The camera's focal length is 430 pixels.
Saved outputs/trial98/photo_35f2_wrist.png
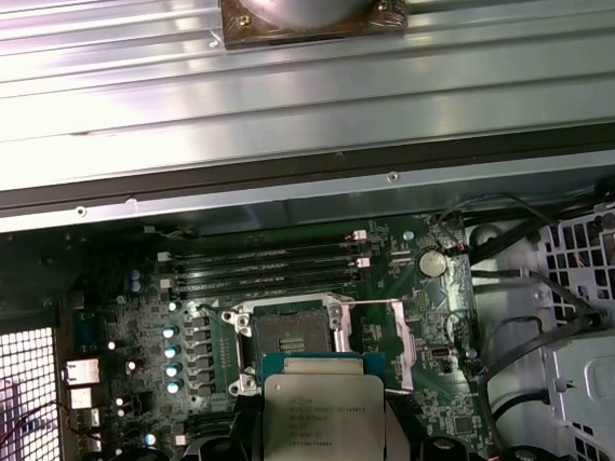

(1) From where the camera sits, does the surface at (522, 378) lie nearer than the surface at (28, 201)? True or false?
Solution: False.
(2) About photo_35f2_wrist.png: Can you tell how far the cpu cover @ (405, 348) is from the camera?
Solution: Approximately 32.0 centimetres.
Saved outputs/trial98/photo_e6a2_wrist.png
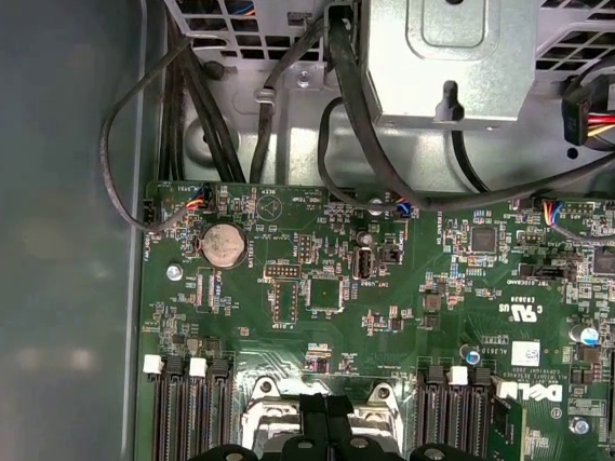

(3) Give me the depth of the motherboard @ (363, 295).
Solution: Approximately 20.3 centimetres.
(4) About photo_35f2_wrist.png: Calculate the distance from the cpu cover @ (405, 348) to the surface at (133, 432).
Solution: Approximately 21.5 centimetres.
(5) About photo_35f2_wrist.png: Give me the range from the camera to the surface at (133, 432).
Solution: Approximately 31.2 centimetres.
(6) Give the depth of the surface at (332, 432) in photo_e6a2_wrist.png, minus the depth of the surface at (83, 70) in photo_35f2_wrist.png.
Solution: -25.8 centimetres.
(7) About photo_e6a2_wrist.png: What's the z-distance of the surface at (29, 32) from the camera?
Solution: Approximately 12.2 centimetres.
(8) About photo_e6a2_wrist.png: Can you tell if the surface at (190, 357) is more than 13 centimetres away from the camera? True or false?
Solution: True.
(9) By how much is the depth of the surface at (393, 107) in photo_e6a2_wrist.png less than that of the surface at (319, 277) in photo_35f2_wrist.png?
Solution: 20.4 centimetres.
